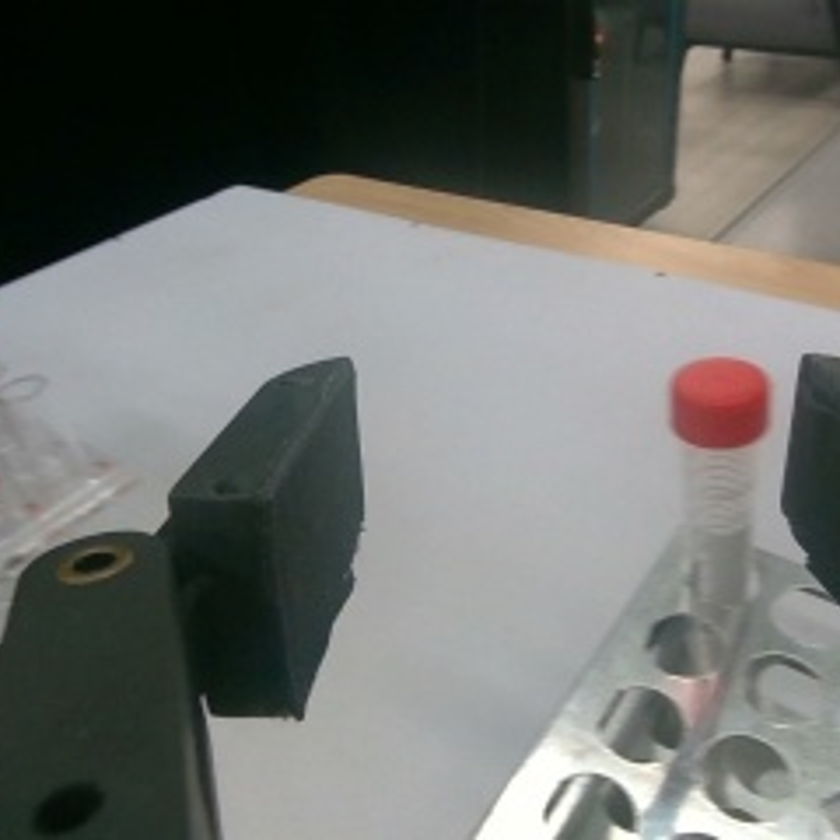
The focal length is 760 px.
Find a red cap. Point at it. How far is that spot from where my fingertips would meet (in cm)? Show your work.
Where the fingertips would meet: pixel (581, 465), depth ≈ 11.2 cm
Red cap: pixel (719, 386), depth ≈ 15.9 cm
Ahead = object depth − fingertip depth = 15.9 − 11.2 = 4.7 cm
Right of the fingertips ≈ 3.3 cm
Down from the fingertips ≈ -1.4 cm
Straight-line distance = √(ahead² + right² + down²) = √(4.7² + 3.3² + (-1.4)²) = 5.9 cm
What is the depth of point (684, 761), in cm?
15.5
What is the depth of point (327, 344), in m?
0.444
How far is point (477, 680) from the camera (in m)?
0.259
